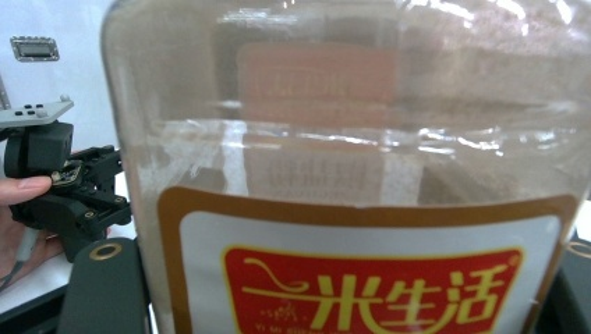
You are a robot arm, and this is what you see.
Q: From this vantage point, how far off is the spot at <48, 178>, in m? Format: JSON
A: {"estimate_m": 0.23}
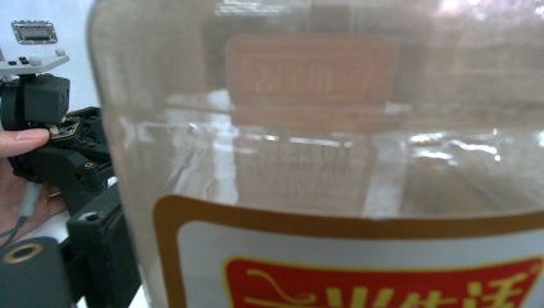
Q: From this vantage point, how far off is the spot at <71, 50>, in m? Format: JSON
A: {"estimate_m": 1.47}
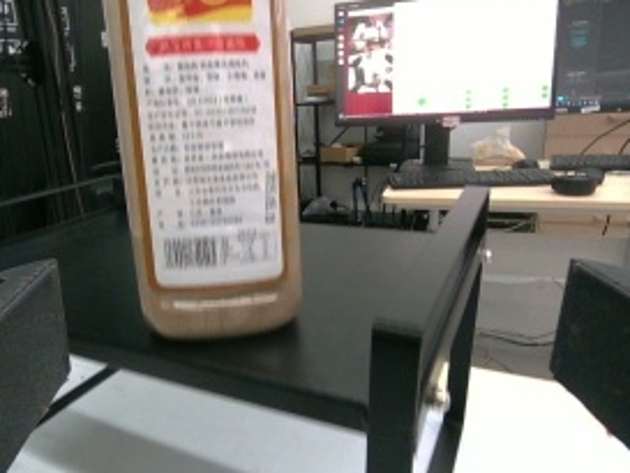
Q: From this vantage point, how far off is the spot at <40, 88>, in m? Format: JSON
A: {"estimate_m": 1.29}
